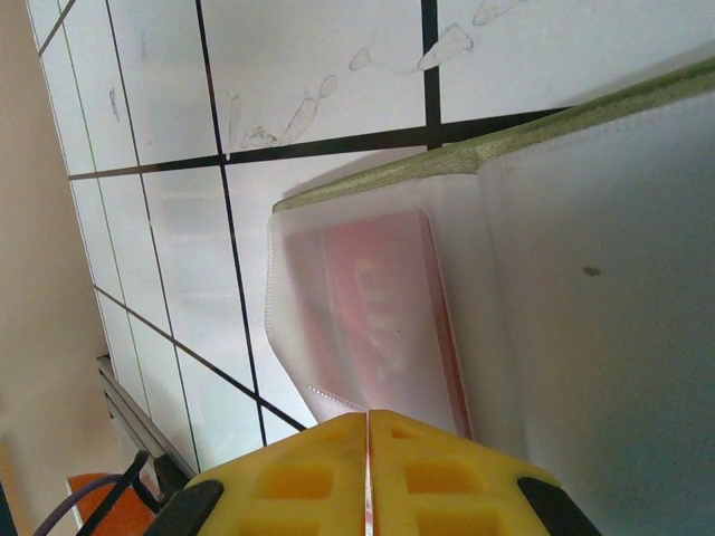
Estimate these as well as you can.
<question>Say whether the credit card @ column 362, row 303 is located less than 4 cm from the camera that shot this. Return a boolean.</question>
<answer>false</answer>
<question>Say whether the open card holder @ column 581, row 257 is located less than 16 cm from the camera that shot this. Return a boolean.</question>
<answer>true</answer>
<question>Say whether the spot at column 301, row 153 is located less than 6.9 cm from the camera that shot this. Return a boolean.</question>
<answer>false</answer>
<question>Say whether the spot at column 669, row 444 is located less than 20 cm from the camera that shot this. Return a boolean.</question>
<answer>true</answer>
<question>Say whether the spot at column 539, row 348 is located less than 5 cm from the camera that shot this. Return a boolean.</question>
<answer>false</answer>
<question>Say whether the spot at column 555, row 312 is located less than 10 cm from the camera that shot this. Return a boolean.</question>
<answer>true</answer>
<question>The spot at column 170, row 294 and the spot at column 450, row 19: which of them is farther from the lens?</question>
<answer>spot at column 170, row 294</answer>
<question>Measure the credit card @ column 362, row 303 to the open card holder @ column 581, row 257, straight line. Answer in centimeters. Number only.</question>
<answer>5.4</answer>
